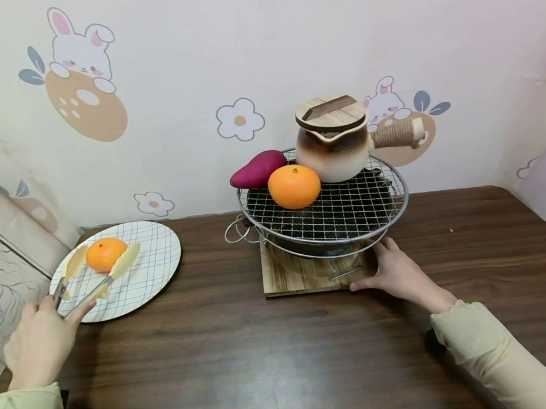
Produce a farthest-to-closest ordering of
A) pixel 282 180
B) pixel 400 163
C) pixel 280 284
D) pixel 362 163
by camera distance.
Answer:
pixel 400 163 → pixel 280 284 → pixel 362 163 → pixel 282 180

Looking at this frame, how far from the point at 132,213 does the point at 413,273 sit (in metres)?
0.590

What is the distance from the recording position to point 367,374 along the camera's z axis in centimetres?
38.4

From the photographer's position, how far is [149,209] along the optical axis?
62.5cm

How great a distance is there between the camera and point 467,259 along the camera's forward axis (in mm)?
516

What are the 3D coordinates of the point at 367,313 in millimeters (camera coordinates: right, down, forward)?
(153, 196, 448)

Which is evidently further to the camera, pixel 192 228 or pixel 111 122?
pixel 192 228

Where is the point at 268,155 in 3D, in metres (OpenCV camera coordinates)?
(-0.008, -0.087, 0.442)

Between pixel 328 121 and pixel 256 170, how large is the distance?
0.130 meters

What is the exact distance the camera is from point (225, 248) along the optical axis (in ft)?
1.882

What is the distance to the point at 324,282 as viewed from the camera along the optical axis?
18.33 inches

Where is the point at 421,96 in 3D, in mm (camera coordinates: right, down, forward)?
(258, -209, 486)

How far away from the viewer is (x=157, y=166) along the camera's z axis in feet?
1.961

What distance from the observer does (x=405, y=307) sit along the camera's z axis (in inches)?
17.83

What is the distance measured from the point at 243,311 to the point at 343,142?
1.132ft

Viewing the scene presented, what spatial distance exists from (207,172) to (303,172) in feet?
0.982

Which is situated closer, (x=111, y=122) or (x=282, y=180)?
(x=282, y=180)

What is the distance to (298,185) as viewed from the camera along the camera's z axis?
38.6 centimetres

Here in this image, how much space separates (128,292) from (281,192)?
1.187 feet

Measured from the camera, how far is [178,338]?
438 millimetres

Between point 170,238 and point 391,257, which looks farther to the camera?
point 170,238

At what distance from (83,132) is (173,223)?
27.1cm

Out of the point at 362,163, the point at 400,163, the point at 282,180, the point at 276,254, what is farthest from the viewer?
the point at 400,163
